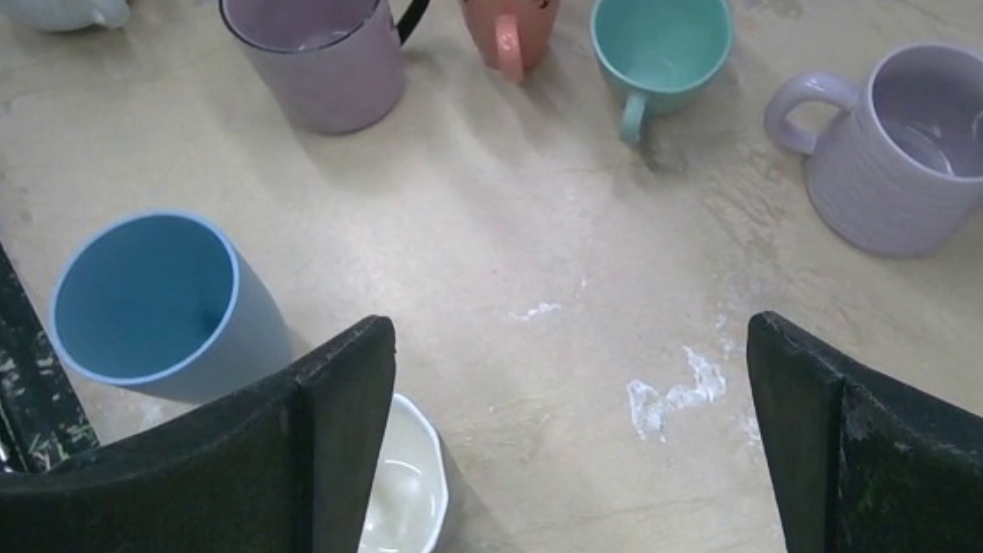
[request] If the photo were rotated a quarter turn counterclockwise, would the pale green mug at (659, 22) end up nearer the top or bottom?
1) bottom
2) top
[reply] 2
[request] If this photo were flipped horizontally, left to right, would the blue mug at (161, 313) be on the right or left side of the pale green mug at (659, 22)?
1) right
2) left
[reply] 1
[request] If your eyes travel up the frame, which of the blue mug at (161, 313) or the pale green mug at (659, 22) is the final one they meet?
1) the blue mug
2) the pale green mug
[reply] 2
